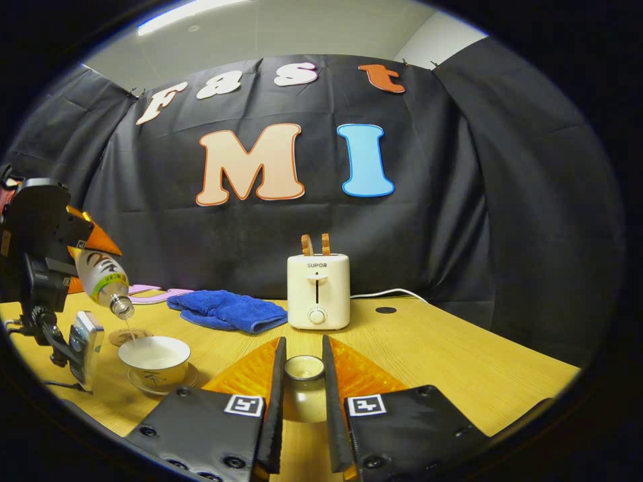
<question>Using depth, how far is the toaster at (318, 290) from the teacup lid at (305, 369)? Round it. Reply in plain English.</question>
<answer>About 29 centimetres, straight-line.</answer>
<question>If you stretched a string from the tabletop at (447, 362) straight to the blue cloth at (226, 309), how long would it be? Round it. Reply in plain English.</question>
<answer>About 46 centimetres, straight-line.</answer>
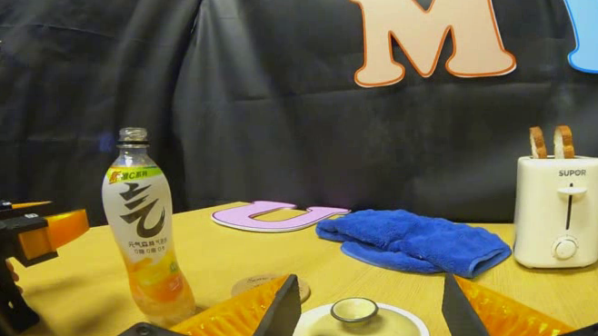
<question>Using depth, how far is pixel (166, 284) from pixel (246, 103)? Round it. Reply in plain English.</question>
<answer>About 82 centimetres, straight-line.</answer>
<question>If you stretched a string from pixel (563, 175) straight to pixel (429, 164), how long would it be? Round it. Reply in plain English.</question>
<answer>About 38 centimetres, straight-line.</answer>
